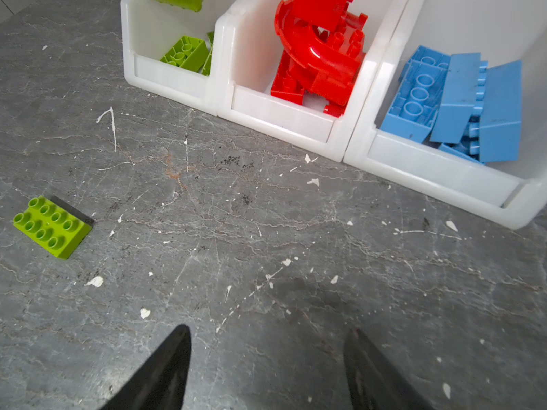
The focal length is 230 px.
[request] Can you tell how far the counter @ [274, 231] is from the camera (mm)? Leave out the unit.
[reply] 192
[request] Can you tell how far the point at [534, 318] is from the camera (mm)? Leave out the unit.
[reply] 155
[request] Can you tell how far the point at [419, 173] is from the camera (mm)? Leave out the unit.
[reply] 165
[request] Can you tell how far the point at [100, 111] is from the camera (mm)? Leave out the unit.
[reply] 269
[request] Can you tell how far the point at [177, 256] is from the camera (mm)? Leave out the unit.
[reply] 188
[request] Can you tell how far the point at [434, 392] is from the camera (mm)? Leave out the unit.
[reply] 142
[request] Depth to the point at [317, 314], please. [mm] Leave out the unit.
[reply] 164
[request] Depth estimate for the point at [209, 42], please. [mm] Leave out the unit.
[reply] 310
